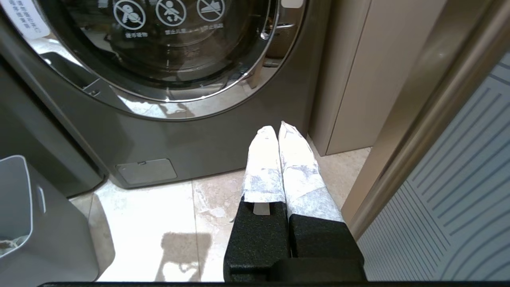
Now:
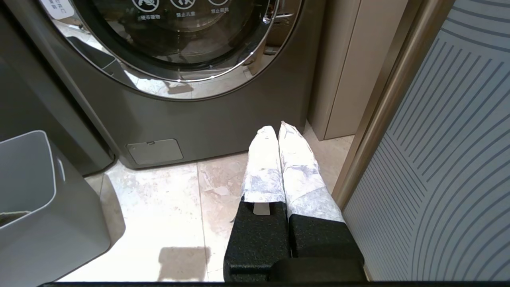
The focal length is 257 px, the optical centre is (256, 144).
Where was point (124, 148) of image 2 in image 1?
[113, 169]
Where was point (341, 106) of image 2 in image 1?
[344, 122]
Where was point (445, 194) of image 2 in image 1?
[475, 251]
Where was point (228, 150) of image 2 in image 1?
[225, 168]
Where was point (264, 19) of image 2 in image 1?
[262, 34]
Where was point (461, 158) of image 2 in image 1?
[499, 215]
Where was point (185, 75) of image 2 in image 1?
[177, 94]
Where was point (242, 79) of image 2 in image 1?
[241, 94]
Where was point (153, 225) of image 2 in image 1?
[145, 251]
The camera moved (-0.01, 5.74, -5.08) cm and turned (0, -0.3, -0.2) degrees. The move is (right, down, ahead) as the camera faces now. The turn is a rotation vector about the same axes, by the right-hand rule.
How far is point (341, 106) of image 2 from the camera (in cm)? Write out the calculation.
Same point in image 1: (344, 122)
Lens distortion: small
Corrected for the turn = (344, 122) rotated by (0, 0.3, 0.2) degrees = (346, 122)
Parallax in y = 122 - 106 = 16 px
Pixels from centre = 122 - 144 = -22 px
Depth = (focal length · move down - pixels from centre · move ahead) / parallax = (257 · 5.74 - (-22) · (-5.08)) / 16 = (1475.18 - 111.76) / 16 = 1363.42 / 16 = 85.2 cm
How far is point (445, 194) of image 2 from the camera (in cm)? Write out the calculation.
Same point in image 1: (475, 251)
Lens distortion: small
Corrected for the turn = (475, 251) rotated by (0, 0.3, 0.2) degrees = (477, 252)
Parallax in y = 252 - 194 = 58 px
Pixels from centre = 252 - 144 = 108 px
Depth = (focal length · move down - pixels from centre · move ahead) / parallax = (257 · 5.74 - 108 · (-5.08)) / 58 = (1475.18 - (-548.64)) / 58 = 2023.82 / 58 = 34.9 cm
